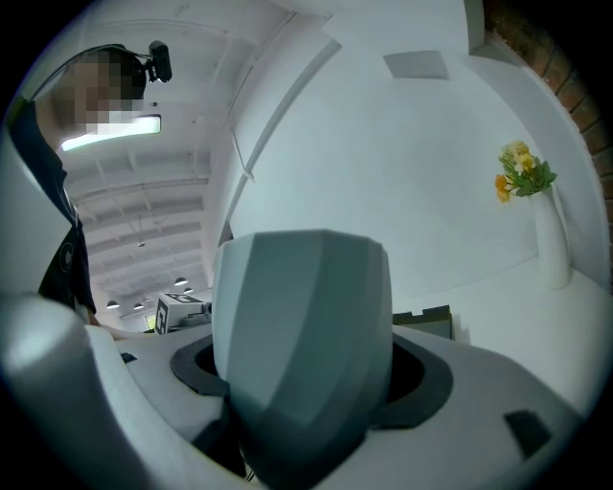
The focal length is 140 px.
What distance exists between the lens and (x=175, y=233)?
3705 millimetres

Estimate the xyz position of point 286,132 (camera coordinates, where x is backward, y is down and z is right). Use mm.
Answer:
(-824, -771, -133)

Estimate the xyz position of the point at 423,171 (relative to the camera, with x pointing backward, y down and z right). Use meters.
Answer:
(-0.411, -0.276, 0.432)

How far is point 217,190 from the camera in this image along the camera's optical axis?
1.997 m

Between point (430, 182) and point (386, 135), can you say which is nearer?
point (430, 182)

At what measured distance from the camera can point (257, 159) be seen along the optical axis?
1.129m

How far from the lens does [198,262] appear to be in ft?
17.830

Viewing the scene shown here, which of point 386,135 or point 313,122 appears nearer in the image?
point 386,135

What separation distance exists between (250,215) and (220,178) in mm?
1004

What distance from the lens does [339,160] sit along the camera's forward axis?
0.639 metres

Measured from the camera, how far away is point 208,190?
2503 millimetres

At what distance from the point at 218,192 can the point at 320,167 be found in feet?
6.347

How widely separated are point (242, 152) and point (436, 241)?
161.9 centimetres

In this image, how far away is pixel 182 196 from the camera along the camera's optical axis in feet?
9.076

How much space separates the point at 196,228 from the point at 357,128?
5.376 metres

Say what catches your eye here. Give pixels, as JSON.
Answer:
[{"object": "cup", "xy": [302, 354]}]

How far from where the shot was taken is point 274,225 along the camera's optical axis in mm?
1140

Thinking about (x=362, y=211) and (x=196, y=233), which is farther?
(x=196, y=233)
